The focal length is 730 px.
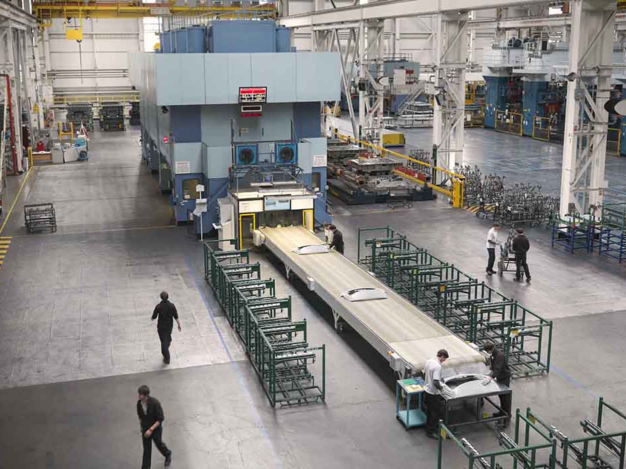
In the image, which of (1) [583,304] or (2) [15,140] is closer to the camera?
(1) [583,304]

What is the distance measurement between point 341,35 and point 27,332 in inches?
1906

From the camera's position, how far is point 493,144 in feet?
140

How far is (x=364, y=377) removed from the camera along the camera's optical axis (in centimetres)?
1287

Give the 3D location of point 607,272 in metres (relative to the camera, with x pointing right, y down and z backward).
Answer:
(7.63, 0.98, -18.98)

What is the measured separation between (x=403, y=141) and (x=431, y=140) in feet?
9.82

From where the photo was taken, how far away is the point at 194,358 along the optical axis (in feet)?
44.9

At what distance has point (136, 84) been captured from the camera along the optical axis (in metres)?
35.3

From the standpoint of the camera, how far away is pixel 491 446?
10.6 m

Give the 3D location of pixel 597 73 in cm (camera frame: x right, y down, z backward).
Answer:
(805, -455, -2067)

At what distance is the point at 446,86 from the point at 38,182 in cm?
1790

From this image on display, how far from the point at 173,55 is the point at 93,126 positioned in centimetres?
3425

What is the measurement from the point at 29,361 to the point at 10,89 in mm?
21353

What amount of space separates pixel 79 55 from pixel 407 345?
5048cm

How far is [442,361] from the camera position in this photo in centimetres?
1075

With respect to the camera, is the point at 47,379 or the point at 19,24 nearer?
the point at 47,379

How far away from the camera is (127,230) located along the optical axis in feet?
77.3

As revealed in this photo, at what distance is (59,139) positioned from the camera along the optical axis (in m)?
41.5

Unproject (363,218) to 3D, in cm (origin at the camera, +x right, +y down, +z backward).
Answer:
(172, -56, -2506)

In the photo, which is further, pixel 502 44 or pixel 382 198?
pixel 502 44

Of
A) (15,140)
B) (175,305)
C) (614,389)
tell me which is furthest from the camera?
(15,140)

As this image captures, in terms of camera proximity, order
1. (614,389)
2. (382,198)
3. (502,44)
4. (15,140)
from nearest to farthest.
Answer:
1. (614,389)
2. (382,198)
3. (15,140)
4. (502,44)

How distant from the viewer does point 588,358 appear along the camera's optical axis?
13.7 metres
